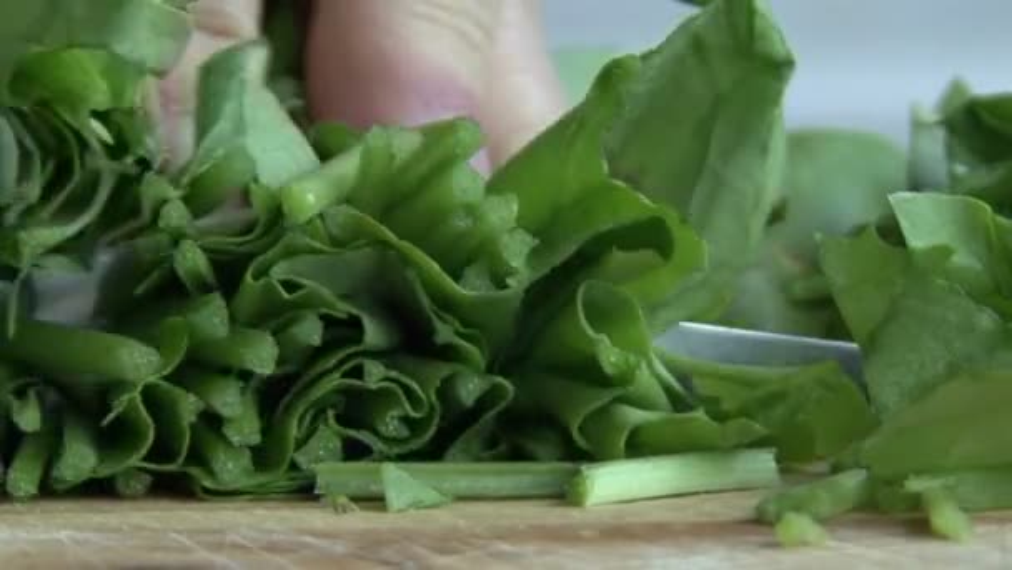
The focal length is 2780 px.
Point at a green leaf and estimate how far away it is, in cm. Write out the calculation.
Location: (784, 404)
Edge pixels: (666, 364), (873, 429)
Apparent span = √((873 - 666)² + (429 - 364)²) = 217 px
Real span ≈ 2.4 cm
Depth = focal length × real span / apparent span = 2780 × 2.4 / 217 = 30.7 cm
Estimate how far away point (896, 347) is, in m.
0.291
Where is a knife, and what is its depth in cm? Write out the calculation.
Location: (679, 339)
Edge pixels: (34, 285), (859, 359)
Apparent span = √((859 - 34)² + (359 - 285)²) = 828 px
Real span ≈ 9.9 cm
Depth = focal length × real span / apparent span = 2780 × 9.9 / 828 = 33.2 cm
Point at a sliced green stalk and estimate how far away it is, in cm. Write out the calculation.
Location: (450, 479)
Edge pixels: (317, 479), (570, 479)
Apparent span = 570 - 317 = 253 px
Real span ≈ 2.5 cm
Depth = focal length × real span / apparent span = 2780 × 2.5 / 253 = 27.5 cm
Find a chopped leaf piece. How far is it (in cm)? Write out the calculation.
Location: (818, 497)
Edge pixels: (756, 512), (871, 485)
Apparent span = √((871 - 756)² + (512 - 485)²) = 118 px
Real span ≈ 1.1 cm
Depth = focal length × real span / apparent span = 2780 × 1.1 / 118 = 25.9 cm
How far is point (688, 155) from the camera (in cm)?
30.7
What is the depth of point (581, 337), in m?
0.286
